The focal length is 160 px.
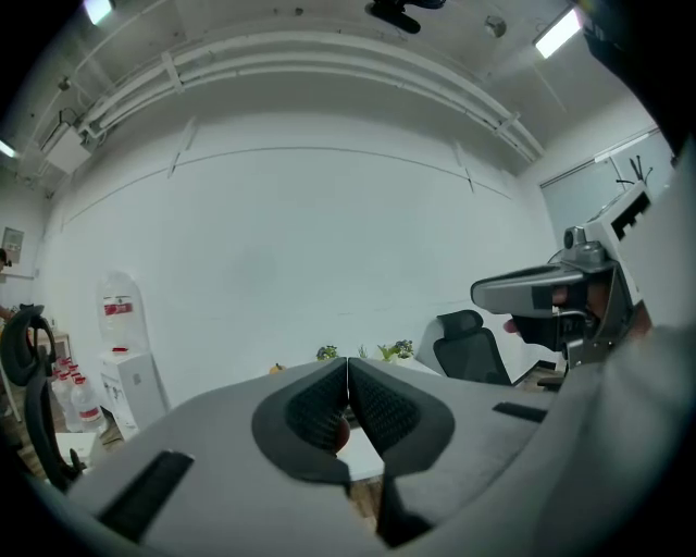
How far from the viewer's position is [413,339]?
0.950 meters

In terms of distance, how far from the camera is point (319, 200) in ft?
3.070

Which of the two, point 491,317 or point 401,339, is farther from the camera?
point 491,317

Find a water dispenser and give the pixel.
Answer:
(119,325)

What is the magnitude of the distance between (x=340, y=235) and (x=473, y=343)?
1.045 m

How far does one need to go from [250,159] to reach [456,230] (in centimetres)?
158.2

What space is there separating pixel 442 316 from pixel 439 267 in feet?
1.094

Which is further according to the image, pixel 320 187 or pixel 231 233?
pixel 320 187

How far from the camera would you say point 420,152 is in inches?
45.07

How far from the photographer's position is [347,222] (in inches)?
37.46

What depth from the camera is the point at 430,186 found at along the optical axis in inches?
43.64

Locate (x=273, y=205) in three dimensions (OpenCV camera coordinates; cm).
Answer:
(-43.7, -43.7, 88.5)

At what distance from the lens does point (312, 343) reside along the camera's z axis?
0.846 metres

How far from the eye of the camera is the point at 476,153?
134.0 cm

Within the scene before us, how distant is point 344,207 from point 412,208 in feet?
1.595

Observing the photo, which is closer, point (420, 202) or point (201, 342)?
point (201, 342)

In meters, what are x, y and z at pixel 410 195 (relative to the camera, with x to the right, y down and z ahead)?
(0.455, -0.595, 1.060)

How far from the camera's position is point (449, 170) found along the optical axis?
1.186m
